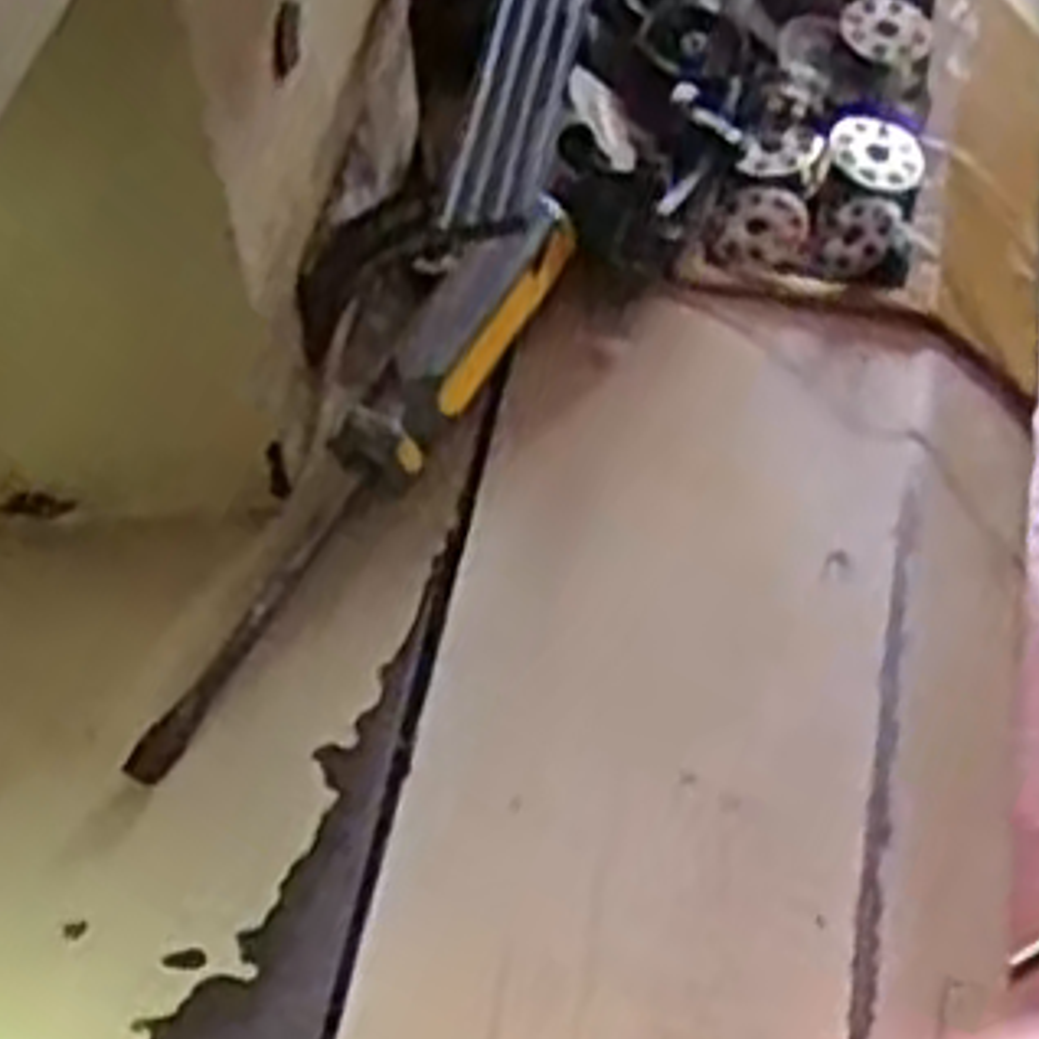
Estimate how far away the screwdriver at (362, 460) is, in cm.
40.3
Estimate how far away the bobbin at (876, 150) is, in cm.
48.8
